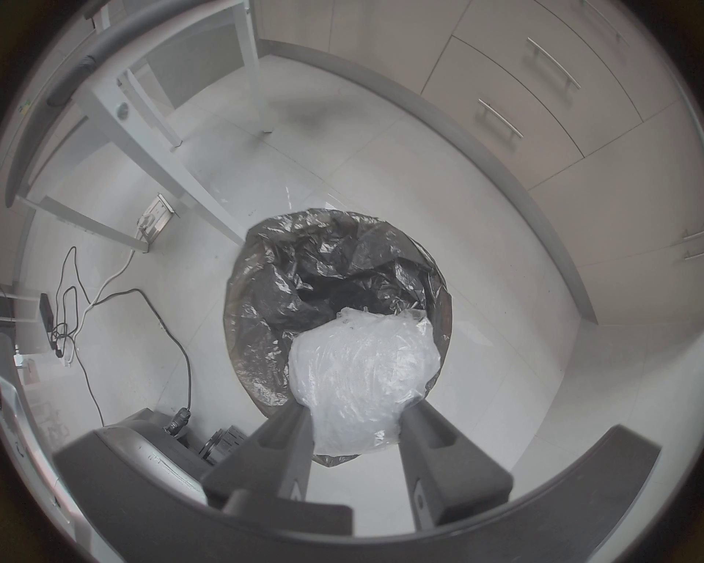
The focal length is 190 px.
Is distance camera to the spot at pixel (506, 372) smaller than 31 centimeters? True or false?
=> False
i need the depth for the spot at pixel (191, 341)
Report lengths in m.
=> It's about 0.358 meters away.
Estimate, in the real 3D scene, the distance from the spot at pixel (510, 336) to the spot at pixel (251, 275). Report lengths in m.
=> It's about 0.711 meters.
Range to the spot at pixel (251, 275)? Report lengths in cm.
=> That's 16.4 centimeters.
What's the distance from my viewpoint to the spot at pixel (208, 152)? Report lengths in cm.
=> I'd say 41.6 centimeters.
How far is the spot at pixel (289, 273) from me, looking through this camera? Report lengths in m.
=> Depth: 0.183 meters.
